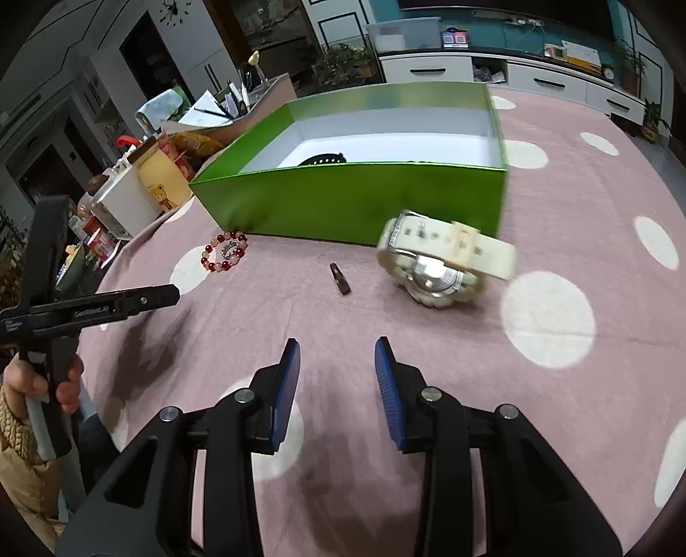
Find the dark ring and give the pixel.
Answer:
(340, 279)

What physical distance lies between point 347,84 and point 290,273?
5.922ft

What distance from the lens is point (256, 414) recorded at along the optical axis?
0.072 metres

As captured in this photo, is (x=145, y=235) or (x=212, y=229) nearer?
(x=212, y=229)

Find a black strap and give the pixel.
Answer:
[322, 159]

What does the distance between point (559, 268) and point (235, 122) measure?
53.2 centimetres

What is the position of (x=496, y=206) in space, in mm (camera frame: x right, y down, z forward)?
(86, -39, 122)

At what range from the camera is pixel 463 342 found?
0.137 metres

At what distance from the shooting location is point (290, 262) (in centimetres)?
21.8

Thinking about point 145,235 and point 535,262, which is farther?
point 145,235

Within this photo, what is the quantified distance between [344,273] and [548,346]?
0.488 feet

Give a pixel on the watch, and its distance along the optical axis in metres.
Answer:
(441, 261), 0.115 metres

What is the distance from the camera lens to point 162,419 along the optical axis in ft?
0.198

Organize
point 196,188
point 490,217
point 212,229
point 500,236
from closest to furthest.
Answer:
point 490,217, point 500,236, point 196,188, point 212,229

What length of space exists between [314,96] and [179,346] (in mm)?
341

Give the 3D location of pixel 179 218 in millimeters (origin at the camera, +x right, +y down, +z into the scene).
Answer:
(-257, -95, 361)

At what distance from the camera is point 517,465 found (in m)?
0.044

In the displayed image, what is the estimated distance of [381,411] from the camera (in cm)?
12.9

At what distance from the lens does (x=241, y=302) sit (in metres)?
0.208

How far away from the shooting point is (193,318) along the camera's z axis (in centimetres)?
21.6
